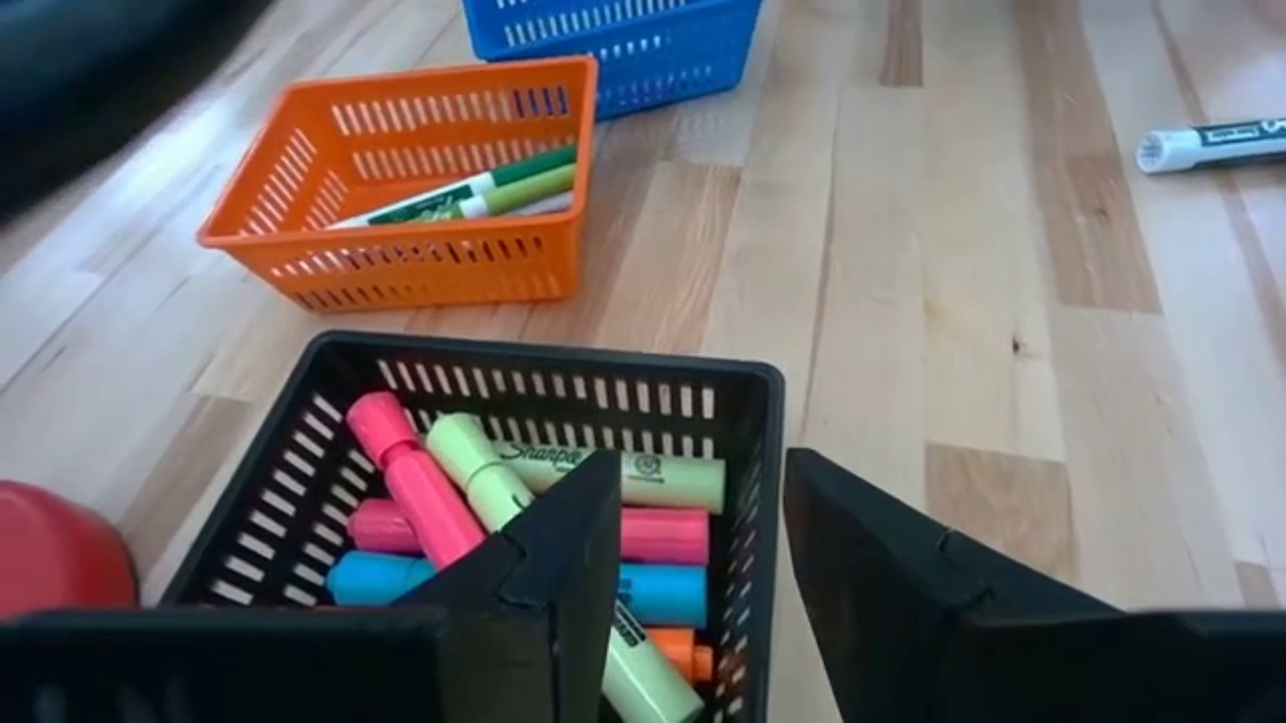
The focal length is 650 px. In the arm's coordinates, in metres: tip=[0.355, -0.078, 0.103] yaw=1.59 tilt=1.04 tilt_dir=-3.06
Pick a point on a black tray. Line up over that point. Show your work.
Black tray: pixel (744, 434)
Going straight down, the gripper lands at: (723, 636)
Error right in the image ≈ 0.011 m
Error up in the image ≈ 0.059 m
Image right, in the arm's axes = (cos(yaw), sin(yaw)) = (cos(1.59), sin(1.59)) = (-0.019, 1.000)
Image up, in the arm's axes = (-sin(yaw), cos(yaw)) = (-1.000, -0.019)
Move = error right × image right + error up × image up = 0.011 × (-0.019, 1.000) + 0.059 × (-1.000, -0.019) = (-0.059, 0.010) m
New position = tip + move = (0.355, -0.078) + (-0.059, 0.010) = (0.296, -0.068) m
Length of the move = √((-0.059)² + 0.010²) = 0.060 m
Lined up to begin with (within 0.02 m)? 0.060 ≥ 0.02, so no
